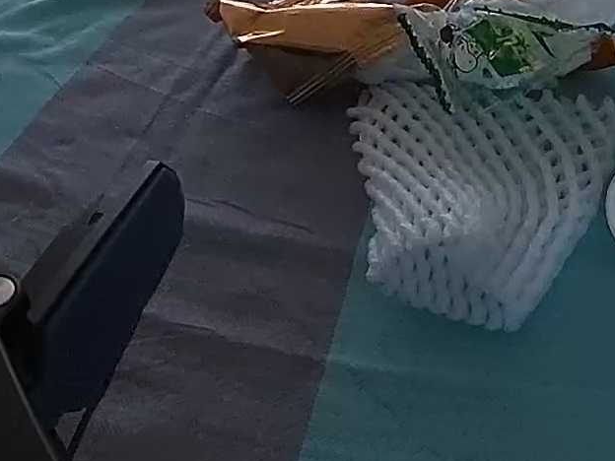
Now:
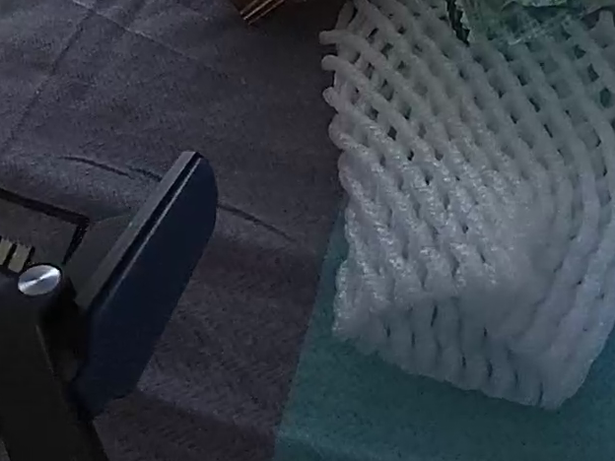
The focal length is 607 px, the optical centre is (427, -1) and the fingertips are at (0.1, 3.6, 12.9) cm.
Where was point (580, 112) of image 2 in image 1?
[528, 154]
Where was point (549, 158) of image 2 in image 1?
[505, 180]
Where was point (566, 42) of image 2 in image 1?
[519, 111]
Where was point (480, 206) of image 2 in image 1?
[461, 205]
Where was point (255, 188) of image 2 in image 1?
[307, 209]
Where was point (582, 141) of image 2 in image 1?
[529, 171]
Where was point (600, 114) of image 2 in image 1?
[542, 155]
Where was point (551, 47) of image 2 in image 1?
[508, 115]
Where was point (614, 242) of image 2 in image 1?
[548, 229]
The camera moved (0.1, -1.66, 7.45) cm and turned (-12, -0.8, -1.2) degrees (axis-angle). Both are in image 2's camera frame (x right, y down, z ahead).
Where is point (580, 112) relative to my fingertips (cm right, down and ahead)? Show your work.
In image 1: (528, 154)
Lens distortion: small
Without the rotation = (528, 154) rotated by (12, 0.8, 1.2) degrees = (532, 26)
Shift in y = 26 - 112 = -86 px
Pixels from centre = 26 - (-1) = 27 px
Depth = (focal length * move down - pixels from centre * move ahead) / shift = (607 * (-1.66) - 27 * 7.45) / (-86) = (-1007.62 - 201.15) / (-86) = -1208.77 / (-86) = 14.1 cm
Right of the camera: about 3.7 cm
Down from the camera: about 2.7 cm
From the fingertips = (right, down, depth) - fingertips = (3.7, 2.7, 14.1) - (0.1, 3.6, 12.9) = (3.6, -0.9, 1.2) cm
Between the fingers? maybe
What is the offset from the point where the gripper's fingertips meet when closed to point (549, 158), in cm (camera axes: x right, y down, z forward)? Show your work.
In image 1: (505, 180)
Lens distortion: small
Without the rotation = (505, 180) rotated by (12, 0.8, 1.2) degrees = (508, 50)
Shift in y = 50 - 158 = -108 px
Pixels from centre = 50 - (-1) = 51 px
Depth = (focal length * move down - pixels from centre * move ahead) / shift = (607 * (-1.66) - 51 * 7.45) / (-108) = (-1007.62 - 379.95) / (-108) = -1387.57 / (-108) = 12.8 cm
Right of the camera: about 2.7 cm
Down from the camera: about 3.5 cm
From the fingertips = (right, down, depth) - fingertips = (2.7, 3.5, 12.8) - (0.1, 3.6, 12.9) = (2.6, -0.1, -0.1) cm
Between the fingers? maybe
